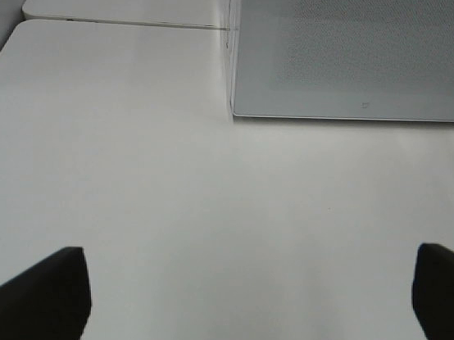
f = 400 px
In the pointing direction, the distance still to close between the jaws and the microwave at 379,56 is 37.0 centimeters.
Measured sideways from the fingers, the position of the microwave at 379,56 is 14.6 centimeters to the right.
